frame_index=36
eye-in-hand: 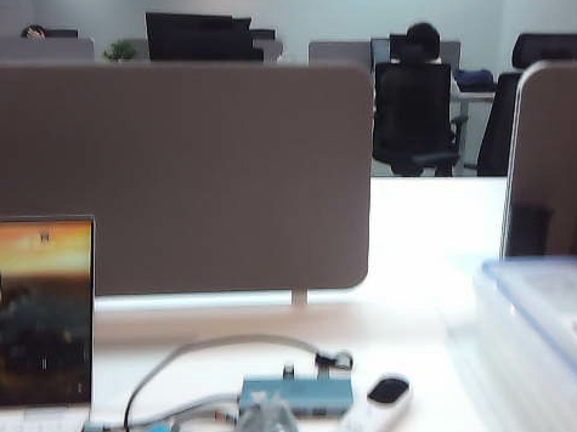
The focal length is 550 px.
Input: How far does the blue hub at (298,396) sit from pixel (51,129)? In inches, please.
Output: 18.0
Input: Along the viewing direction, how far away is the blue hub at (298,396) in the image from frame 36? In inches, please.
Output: 23.4
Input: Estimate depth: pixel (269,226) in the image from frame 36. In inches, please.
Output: 30.5
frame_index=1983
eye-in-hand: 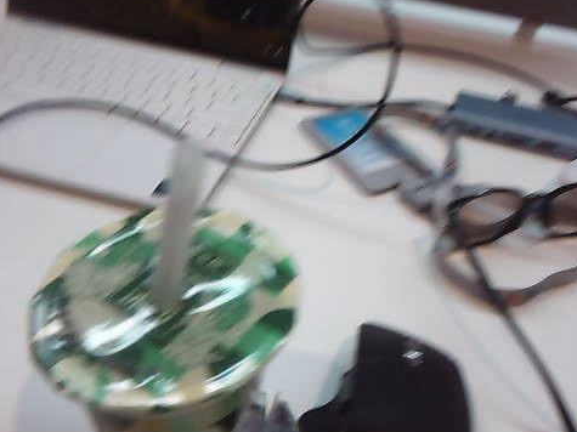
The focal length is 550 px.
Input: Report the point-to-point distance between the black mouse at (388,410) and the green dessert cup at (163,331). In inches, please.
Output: 3.9
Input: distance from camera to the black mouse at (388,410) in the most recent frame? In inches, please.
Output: 8.9
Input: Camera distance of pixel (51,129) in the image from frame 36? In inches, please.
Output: 28.6
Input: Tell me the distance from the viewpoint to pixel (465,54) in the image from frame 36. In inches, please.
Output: 179.6
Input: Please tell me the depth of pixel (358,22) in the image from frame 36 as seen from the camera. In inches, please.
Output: 180.1
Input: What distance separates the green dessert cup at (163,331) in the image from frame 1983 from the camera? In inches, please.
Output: 7.4
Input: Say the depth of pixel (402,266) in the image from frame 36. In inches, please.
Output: 37.6
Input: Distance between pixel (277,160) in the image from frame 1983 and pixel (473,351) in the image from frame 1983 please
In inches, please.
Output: 8.0
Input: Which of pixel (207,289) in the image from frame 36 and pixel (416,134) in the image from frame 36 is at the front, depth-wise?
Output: pixel (207,289) in the image from frame 36
